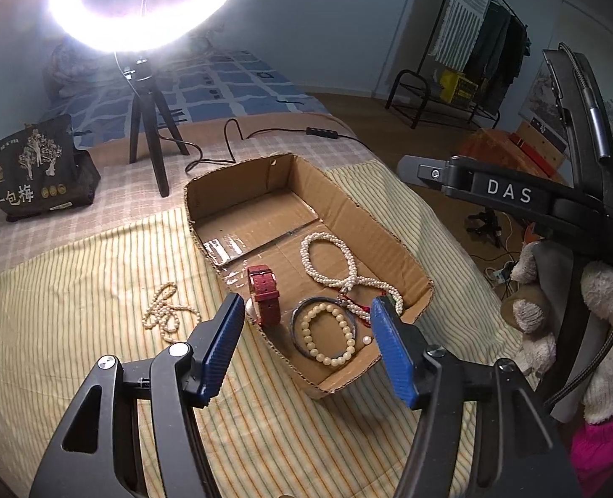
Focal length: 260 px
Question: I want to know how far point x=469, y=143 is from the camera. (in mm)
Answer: Roughly 1306 millimetres

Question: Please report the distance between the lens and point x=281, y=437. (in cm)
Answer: Roughly 18.8 centimetres

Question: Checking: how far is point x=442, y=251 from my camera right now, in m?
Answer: Roughly 0.372 metres

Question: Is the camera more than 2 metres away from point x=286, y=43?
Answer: No

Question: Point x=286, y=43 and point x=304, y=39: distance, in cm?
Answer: Roughly 13.3 centimetres

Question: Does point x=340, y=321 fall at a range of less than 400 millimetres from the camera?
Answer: Yes

